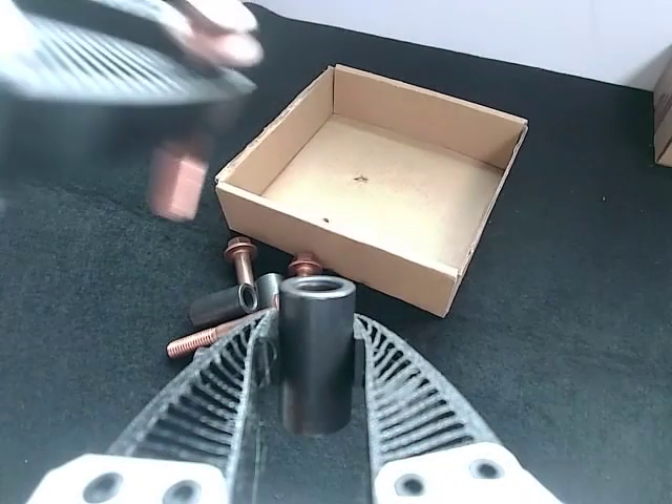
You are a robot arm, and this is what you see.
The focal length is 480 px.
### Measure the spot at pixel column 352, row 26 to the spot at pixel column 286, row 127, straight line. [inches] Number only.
8.2

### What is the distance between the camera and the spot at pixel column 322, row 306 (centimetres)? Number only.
11.2

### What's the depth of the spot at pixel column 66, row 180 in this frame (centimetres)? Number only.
35.9

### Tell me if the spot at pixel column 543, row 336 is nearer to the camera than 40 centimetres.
Yes.

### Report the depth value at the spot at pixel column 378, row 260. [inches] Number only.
10.5

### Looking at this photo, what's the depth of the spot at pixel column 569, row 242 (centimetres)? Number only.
32.0

